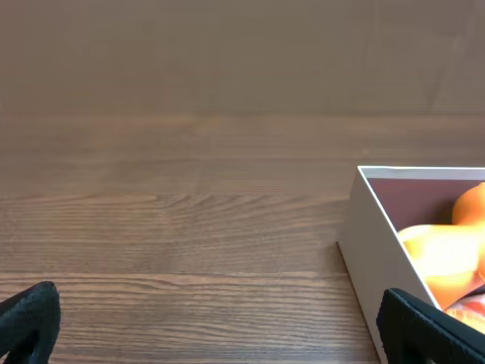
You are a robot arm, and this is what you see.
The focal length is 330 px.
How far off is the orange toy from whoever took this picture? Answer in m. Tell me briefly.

Roughly 0.221 m from the viewpoint.

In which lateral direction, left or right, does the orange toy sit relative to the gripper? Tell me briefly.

For the orange toy, it's right.

